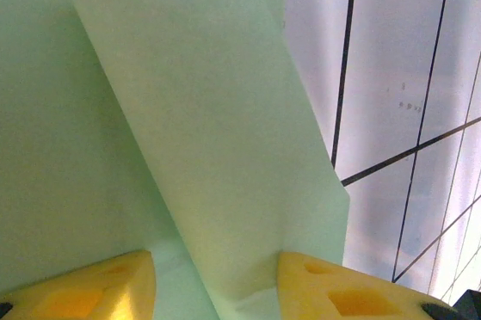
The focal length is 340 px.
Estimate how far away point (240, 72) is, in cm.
7.5
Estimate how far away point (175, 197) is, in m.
0.080
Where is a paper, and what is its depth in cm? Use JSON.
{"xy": [185, 34], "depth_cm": 6.7}
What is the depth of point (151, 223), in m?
0.091
